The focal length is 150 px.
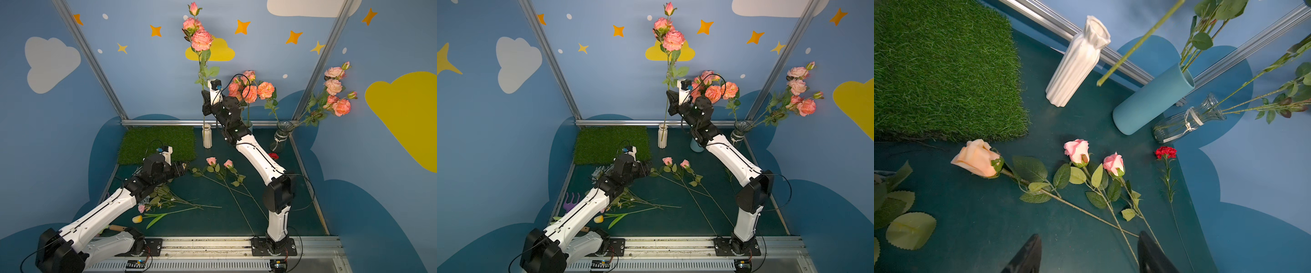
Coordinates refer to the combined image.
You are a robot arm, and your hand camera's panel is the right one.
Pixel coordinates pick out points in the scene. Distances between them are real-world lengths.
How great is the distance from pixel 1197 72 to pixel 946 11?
0.808m

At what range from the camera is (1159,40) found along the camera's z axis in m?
0.491

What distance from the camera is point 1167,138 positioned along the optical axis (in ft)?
1.859

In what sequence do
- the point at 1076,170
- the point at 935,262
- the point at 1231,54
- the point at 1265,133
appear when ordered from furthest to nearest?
the point at 1231,54, the point at 1265,133, the point at 1076,170, the point at 935,262

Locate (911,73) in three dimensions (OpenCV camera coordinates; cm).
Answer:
(-25.5, -10.0, 22.0)

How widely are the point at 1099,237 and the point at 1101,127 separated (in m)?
0.256

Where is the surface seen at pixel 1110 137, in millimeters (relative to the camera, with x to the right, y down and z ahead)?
(61, -27, 445)

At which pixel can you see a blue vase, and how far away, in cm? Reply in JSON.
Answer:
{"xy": [1153, 99], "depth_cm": 38.7}

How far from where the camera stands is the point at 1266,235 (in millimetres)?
472

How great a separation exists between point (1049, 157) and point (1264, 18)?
75.6 centimetres

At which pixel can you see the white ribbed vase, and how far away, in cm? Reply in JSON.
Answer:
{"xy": [1077, 61], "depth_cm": 26.9}

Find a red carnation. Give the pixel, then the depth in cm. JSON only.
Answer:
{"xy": [1165, 151], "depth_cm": 53.4}

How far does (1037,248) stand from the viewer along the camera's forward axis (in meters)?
0.090

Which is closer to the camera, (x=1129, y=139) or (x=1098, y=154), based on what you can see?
(x=1098, y=154)

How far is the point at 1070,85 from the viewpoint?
12.30 inches

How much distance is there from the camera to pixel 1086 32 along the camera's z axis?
0.808 feet

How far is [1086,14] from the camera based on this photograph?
1.286 ft

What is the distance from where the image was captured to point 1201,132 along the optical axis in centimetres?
64.8

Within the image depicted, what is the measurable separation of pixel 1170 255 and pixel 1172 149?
0.301 metres

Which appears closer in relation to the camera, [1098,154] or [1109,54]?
[1098,154]
